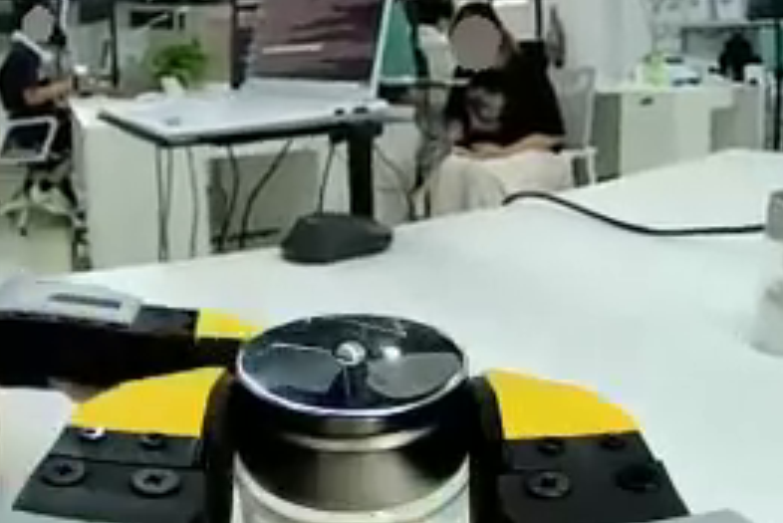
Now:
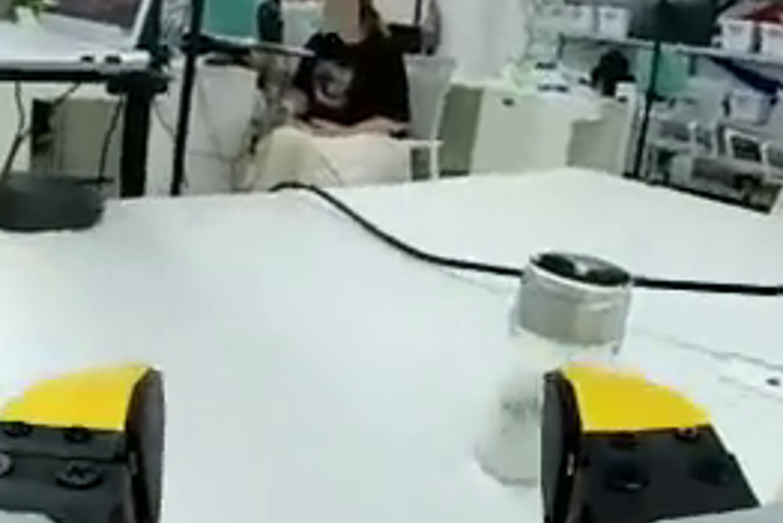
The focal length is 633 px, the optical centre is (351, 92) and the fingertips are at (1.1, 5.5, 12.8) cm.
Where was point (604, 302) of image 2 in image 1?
out of view
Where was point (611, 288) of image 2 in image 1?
out of view
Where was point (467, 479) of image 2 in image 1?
[753, 360]
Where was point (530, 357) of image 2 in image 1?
out of view
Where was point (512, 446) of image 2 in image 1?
out of view
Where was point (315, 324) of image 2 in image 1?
[605, 288]
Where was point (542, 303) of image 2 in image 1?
out of view
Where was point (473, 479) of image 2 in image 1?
[757, 359]
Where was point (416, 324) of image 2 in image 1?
[670, 277]
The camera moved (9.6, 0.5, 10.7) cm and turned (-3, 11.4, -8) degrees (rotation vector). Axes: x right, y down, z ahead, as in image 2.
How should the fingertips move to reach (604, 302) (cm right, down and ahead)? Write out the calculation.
Same point in image 1: out of view, so can't triangulate
Estimated depth ~ 20.5 cm
Right of the camera ~ 9.1 cm
Down from the camera ~ 7.5 cm
From the fingertips = (right, down, depth) - fingertips = (9.1, 7.5, 20.5) - (1.1, 5.5, 12.8) = (8.0, 2.0, 7.7) cm
Is that point where the fingertips would close? no
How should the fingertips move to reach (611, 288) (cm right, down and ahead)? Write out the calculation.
Same point in image 1: out of view, so can't triangulate
Estimated depth ~ 20.8 cm
Right of the camera ~ 9.4 cm
Down from the camera ~ 7.1 cm
From the fingertips = (right, down, depth) - fingertips = (9.4, 7.1, 20.8) - (1.1, 5.5, 12.8) = (8.3, 1.6, 8.0) cm
Is that point where the fingertips would close? no
